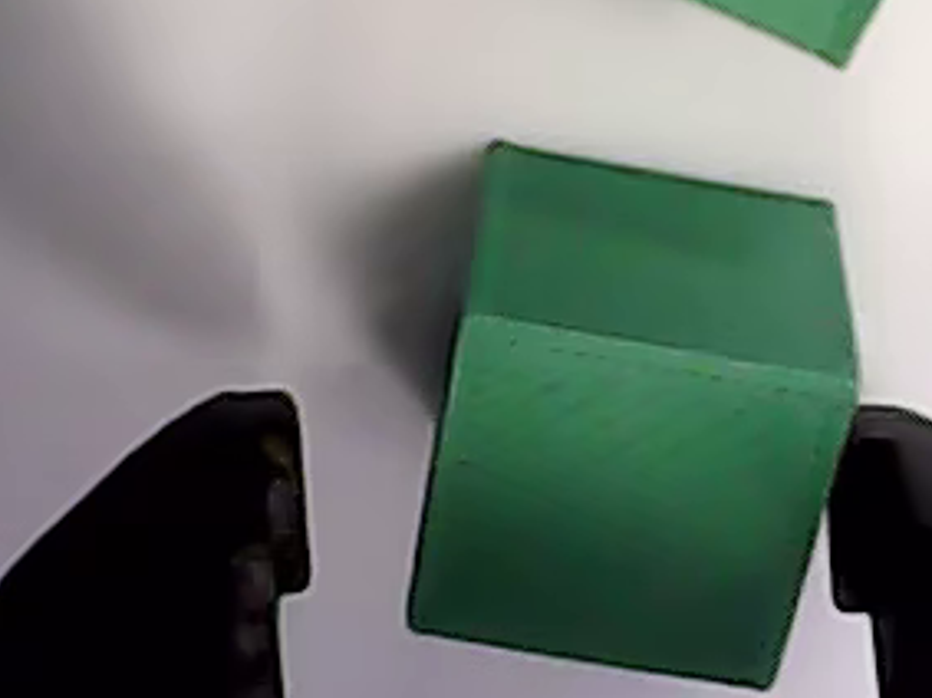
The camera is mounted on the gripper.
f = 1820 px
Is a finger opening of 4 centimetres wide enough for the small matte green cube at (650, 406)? yes
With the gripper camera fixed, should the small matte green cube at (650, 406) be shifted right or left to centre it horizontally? left
